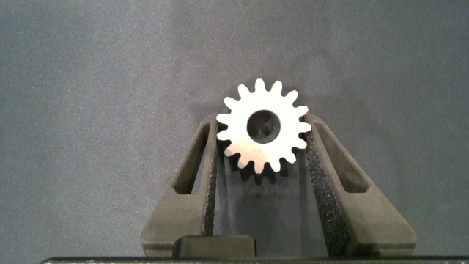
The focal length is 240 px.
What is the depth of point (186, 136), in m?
0.128
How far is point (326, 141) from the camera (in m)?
0.101
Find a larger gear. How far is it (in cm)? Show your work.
Pixel: (245, 147)
Endpoints: (262, 79), (265, 163)
Apparent size = sqrt((265 - 262)^2 + (163 - 79)^2) = 84 px
Physical size: about 3.8 cm
Depth = focal length * physical size / apparent size = 240 * 3.8 / 84 = 10.9 cm
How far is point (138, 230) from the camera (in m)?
0.134
